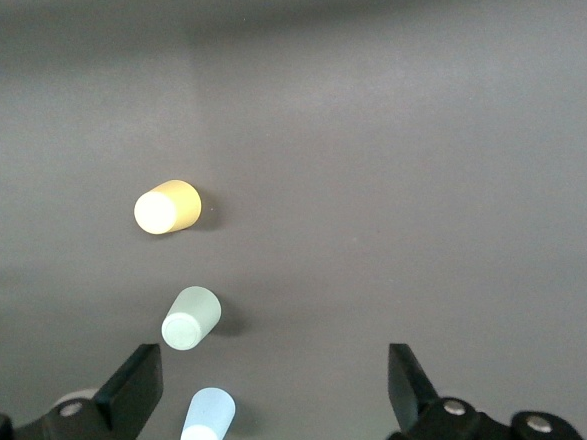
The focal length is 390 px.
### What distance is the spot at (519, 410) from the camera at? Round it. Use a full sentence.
The spot at (519, 410) has a depth from the camera of 0.63 m.

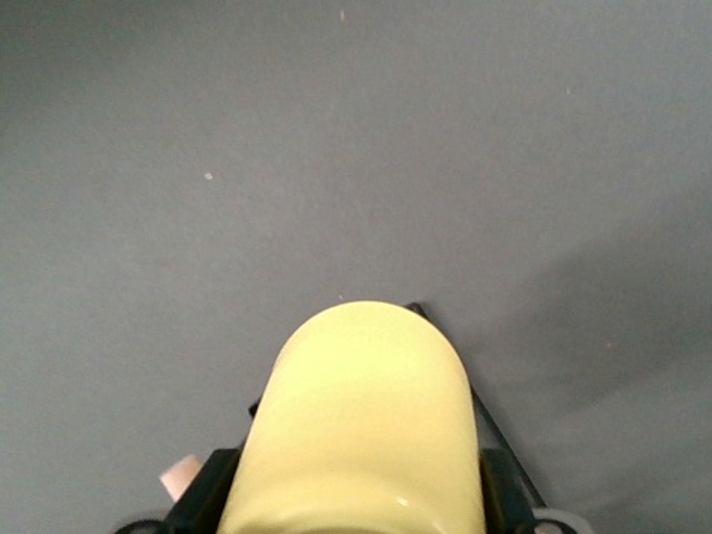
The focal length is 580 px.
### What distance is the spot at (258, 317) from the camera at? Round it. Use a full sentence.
The spot at (258, 317) has a depth from the camera of 0.38 m.

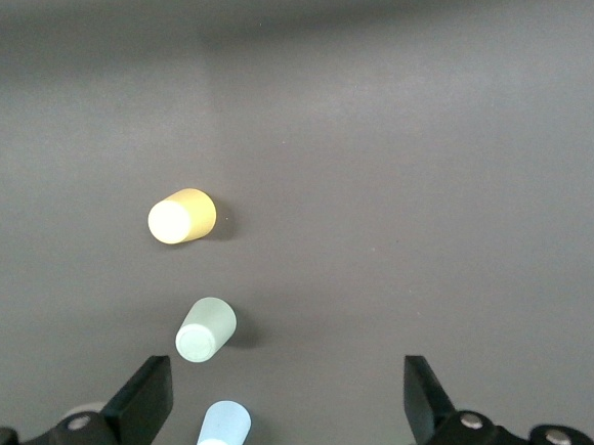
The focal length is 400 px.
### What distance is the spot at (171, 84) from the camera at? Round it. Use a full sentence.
The spot at (171, 84) has a depth from the camera of 0.57 m.

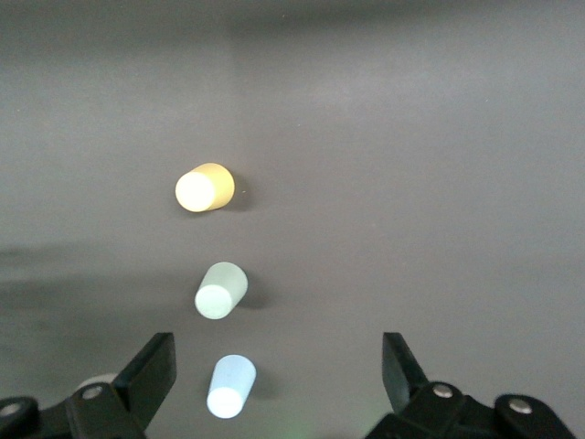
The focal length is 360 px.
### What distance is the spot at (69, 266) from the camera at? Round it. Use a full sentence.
The spot at (69, 266) has a depth from the camera of 0.62 m.

